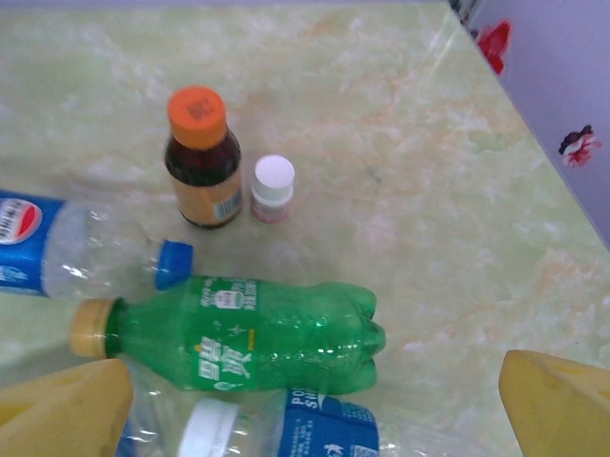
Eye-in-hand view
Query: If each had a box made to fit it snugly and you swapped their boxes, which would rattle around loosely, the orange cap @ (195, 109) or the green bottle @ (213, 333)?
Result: the orange cap
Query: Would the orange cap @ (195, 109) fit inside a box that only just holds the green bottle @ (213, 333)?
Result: yes
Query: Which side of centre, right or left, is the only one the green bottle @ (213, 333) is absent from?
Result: right
